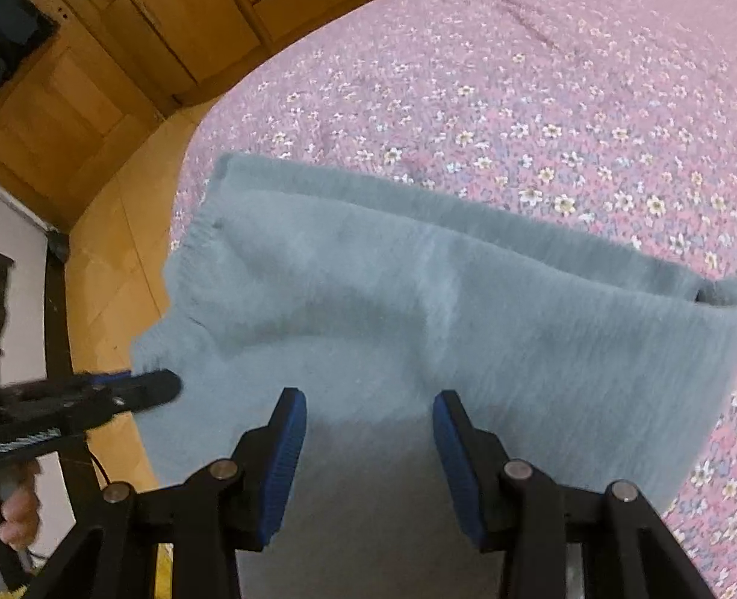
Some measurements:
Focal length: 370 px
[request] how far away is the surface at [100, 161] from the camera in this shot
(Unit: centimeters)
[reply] The surface at [100, 161] sits about 145.4 centimeters away.
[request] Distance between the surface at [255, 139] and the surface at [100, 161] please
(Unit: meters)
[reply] That's roughly 1.827 meters.
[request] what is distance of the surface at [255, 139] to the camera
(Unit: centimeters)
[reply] 29.3 centimeters.
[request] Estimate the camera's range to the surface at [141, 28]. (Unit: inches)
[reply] Roughly 40.5 inches from the viewpoint.
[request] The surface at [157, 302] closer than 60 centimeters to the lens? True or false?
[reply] False
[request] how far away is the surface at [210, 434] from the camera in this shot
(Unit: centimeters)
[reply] The camera is 17.1 centimeters from the surface at [210, 434].
